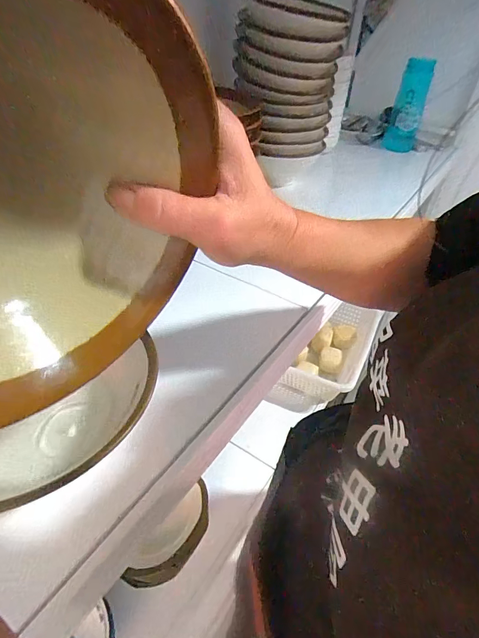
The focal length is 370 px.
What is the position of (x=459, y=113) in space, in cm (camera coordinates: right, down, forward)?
(60.4, -56.4, 100.2)

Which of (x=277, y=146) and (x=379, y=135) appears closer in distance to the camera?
(x=277, y=146)

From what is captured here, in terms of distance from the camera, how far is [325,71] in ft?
2.032

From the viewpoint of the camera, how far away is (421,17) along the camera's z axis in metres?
1.074

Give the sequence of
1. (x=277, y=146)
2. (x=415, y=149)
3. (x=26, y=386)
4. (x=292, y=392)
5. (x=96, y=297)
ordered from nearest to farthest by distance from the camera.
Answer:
(x=26, y=386) → (x=96, y=297) → (x=277, y=146) → (x=292, y=392) → (x=415, y=149)

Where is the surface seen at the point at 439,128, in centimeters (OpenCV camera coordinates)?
(55.5, -52.7, 101.1)

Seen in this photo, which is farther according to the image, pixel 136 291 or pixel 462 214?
pixel 462 214

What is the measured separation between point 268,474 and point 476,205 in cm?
61.4

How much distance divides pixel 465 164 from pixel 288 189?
25.22 inches

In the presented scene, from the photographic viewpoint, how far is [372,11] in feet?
3.399

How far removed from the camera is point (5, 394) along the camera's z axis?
179 mm

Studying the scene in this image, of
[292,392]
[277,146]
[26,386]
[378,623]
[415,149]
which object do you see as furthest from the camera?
[415,149]

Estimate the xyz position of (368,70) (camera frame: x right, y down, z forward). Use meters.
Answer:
(0.400, -0.769, 1.147)

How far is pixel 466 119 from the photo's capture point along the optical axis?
101.1 cm

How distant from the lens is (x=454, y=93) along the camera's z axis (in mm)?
975

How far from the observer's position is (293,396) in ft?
2.809

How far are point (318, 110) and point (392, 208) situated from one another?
58.4cm

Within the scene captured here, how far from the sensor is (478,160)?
106.7cm

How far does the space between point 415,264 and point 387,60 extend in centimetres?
115.4

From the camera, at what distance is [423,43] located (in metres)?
1.138

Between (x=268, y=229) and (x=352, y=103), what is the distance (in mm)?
1234

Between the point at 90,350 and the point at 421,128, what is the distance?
44.07 inches

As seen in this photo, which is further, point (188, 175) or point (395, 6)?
point (395, 6)
